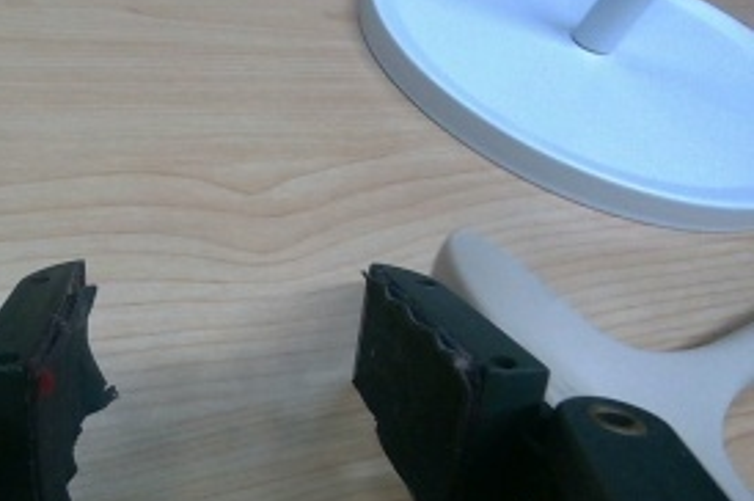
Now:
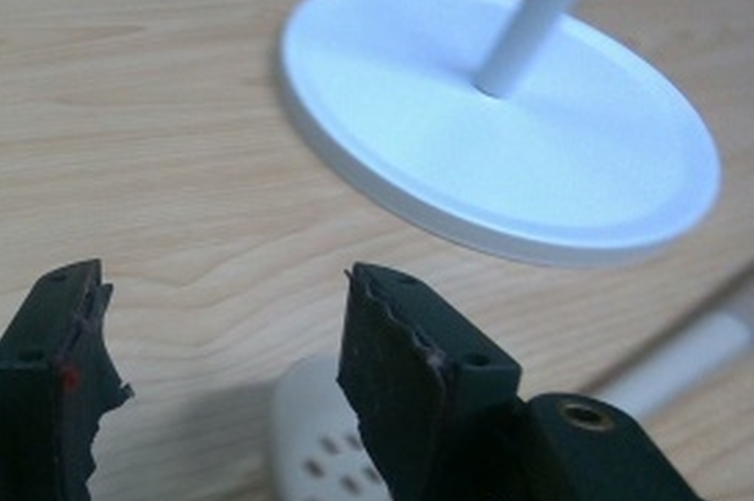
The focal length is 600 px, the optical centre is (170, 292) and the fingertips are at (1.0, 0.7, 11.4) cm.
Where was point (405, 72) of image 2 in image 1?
[499, 21]
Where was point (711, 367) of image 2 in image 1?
out of view
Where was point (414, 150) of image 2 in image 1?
[508, 93]
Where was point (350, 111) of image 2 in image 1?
[441, 51]
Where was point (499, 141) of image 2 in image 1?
[598, 94]
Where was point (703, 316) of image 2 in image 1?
out of view
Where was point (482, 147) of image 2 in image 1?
[579, 98]
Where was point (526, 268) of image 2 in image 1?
[625, 223]
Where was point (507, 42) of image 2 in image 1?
[607, 3]
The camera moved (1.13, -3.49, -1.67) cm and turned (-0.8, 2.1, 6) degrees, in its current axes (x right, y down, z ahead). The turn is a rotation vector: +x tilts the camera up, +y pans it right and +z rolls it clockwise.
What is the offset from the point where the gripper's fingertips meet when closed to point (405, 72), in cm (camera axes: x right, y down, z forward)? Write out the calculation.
In image 1: (499, 21)
Lens distortion: small
Without the rotation = (499, 21) rotated by (0.8, -2.1, -6) degrees = (443, -16)
Disparity in y = -16 - 72 = -88 px
Pixels from centre = -16 - 292 = -308 px
Depth = (focal length · move down - pixels from centre · move ahead) / disparity = (600 · (-3.49) - (-308) · (-1.67)) / (-88) = (-2094 - 514.36) / (-88) = -2608.36 / (-88) = 29.6 cm
Right of the camera ≈ 11.7 cm
Down from the camera ≈ -10.9 cm
Offset = (right, down, depth) - fingertips = (11.7, -10.9, 29.6) - (1.0, 0.7, 11.4) = (10.7, -11.6, 18.2) cm
Between the fingers? no
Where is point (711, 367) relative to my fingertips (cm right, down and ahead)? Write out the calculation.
In image 1: out of view, so can't triangulate
Depth ≈ 21.8 cm
Right of the camera ≈ 19.9 cm
Down from the camera ≈ 2.8 cm
Offset = (right, down, depth) - fingertips = (19.9, 2.8, 21.8) - (1.0, 0.7, 11.4) = (18.9, 2.1, 10.4) cm
Between the fingers? no
